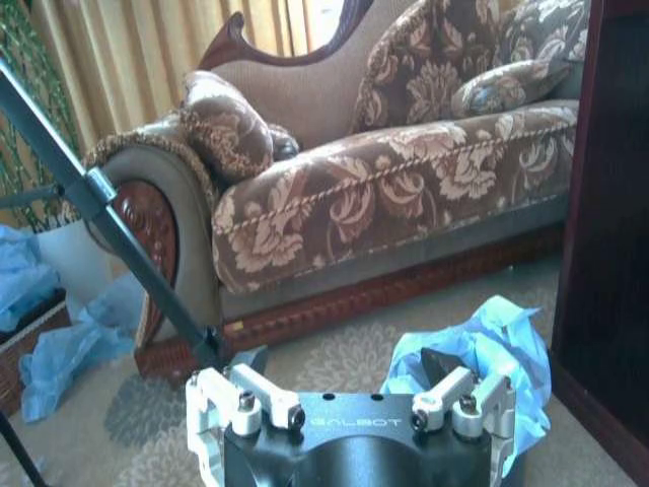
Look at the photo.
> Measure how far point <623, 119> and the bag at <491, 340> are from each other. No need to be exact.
18 in.
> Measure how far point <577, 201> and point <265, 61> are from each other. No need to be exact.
57 in.
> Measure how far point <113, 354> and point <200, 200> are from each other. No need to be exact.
27 in.
